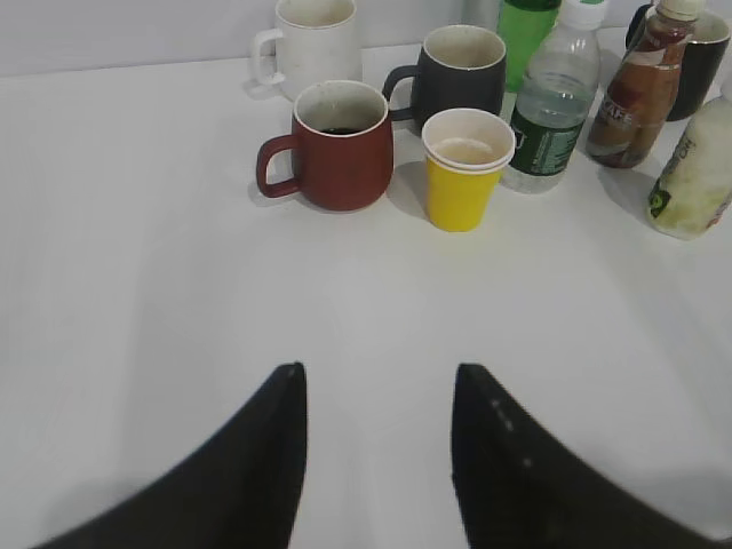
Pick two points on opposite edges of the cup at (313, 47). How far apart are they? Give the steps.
Real span ≈ 10.7 cm
Edges: (251, 52), (359, 44)
Span in the image = √((359 − 251)² + (52 − 44)²) = 108 px
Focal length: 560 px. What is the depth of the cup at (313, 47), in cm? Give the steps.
Distance = focal length × real span / span in the image = 560 × 10.7 / 108 = 55.5 cm
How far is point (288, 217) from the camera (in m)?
0.484
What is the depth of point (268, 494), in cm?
8.4
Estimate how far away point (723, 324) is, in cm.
41.6
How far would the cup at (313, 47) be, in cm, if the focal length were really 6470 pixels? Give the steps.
Distance = focal length × real span / span in the image = 6470 × 10.7 / 108 = 641.0 cm
